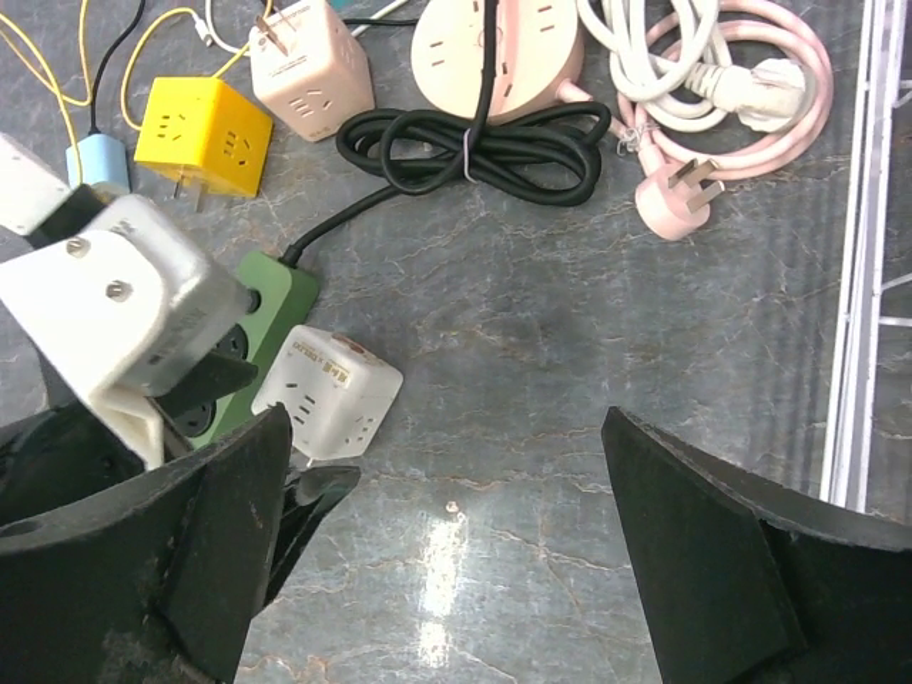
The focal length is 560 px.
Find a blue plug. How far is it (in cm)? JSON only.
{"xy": [103, 153], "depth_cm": 43.1}
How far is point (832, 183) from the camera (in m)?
0.278
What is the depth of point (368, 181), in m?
0.372
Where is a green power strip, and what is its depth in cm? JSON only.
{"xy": [287, 288], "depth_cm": 34.8}
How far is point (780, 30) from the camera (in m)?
0.284
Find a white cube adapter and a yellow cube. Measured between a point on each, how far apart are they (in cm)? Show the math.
White cube adapter: at (337, 391), depth ≈ 29.4 cm
Yellow cube: at (204, 134), depth ≈ 35.1 cm
Difference across the image ≈ 18.5 cm
Depth difference = 35.1 − 29.4 = 5.7 cm
Total distance = √(difference across the image² + depth difference²) = √(18.5² + 5.7²) = 19.4 cm
